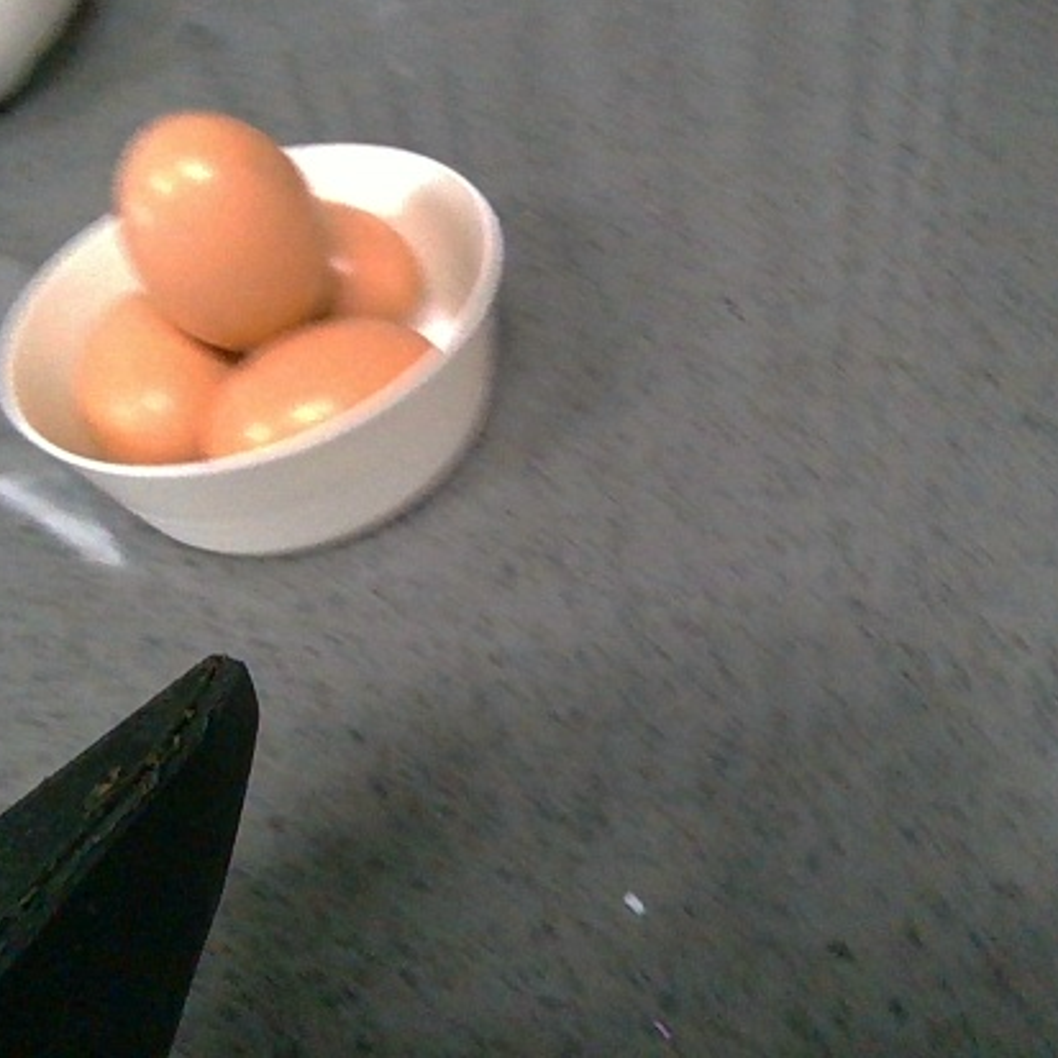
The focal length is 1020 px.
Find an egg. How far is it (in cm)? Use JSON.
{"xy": [221, 226], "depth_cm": 21.1}
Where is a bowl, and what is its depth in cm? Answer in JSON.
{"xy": [331, 482], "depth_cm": 21.6}
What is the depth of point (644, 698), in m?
0.20
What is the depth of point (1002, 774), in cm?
18.4
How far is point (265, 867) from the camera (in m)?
0.19
